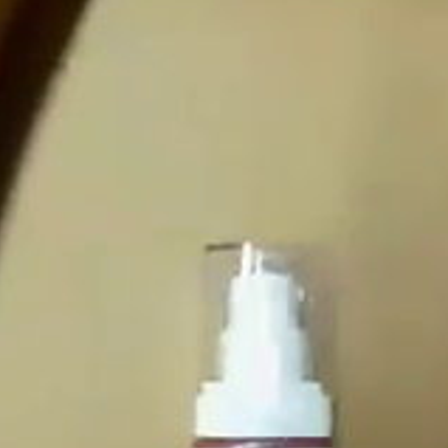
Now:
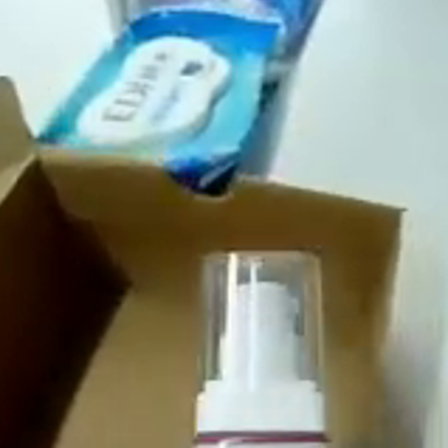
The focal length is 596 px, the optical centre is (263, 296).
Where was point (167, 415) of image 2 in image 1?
out of view
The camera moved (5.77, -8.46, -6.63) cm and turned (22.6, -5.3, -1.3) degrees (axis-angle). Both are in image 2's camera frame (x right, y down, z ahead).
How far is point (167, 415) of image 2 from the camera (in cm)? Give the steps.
Match in image 1: out of view, so can't triangulate
Estimated depth ≈ 25.9 cm
